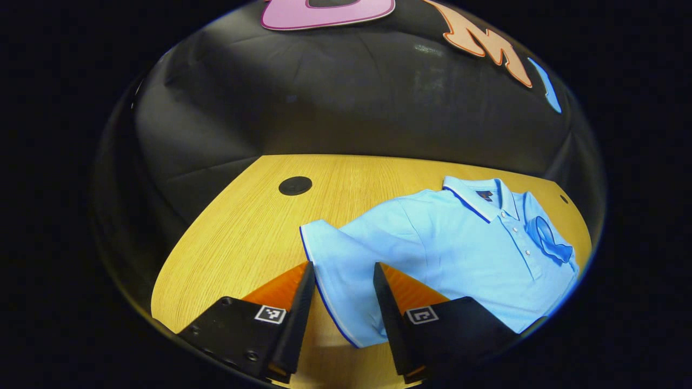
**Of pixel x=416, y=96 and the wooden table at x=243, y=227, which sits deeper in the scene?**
pixel x=416, y=96

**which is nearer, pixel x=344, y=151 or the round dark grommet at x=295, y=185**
the round dark grommet at x=295, y=185

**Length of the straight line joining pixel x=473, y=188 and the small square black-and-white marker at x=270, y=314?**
roughly 361 mm

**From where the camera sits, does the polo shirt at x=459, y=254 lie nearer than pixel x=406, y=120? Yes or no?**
yes

